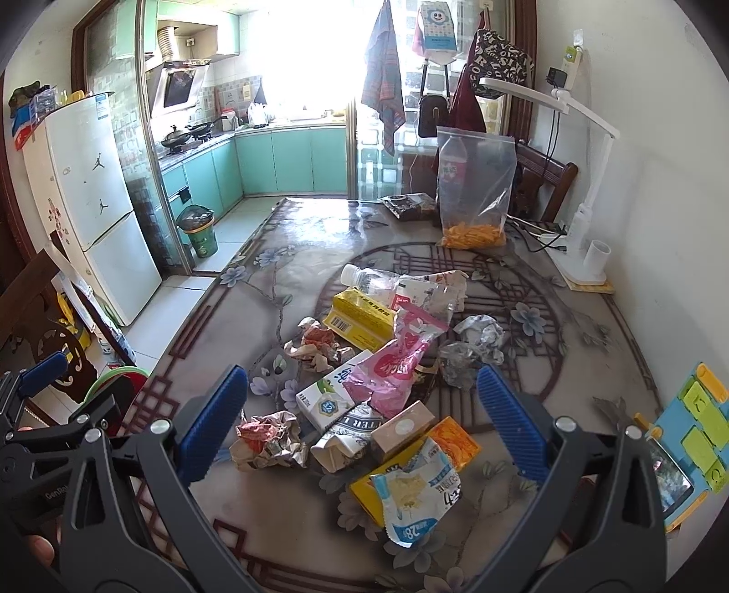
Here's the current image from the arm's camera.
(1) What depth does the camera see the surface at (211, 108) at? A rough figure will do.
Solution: Around 252cm.
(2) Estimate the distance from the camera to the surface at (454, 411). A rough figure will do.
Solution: Roughly 32cm from the viewpoint.
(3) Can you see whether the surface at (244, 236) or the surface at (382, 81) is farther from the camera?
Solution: The surface at (244, 236), by depth.
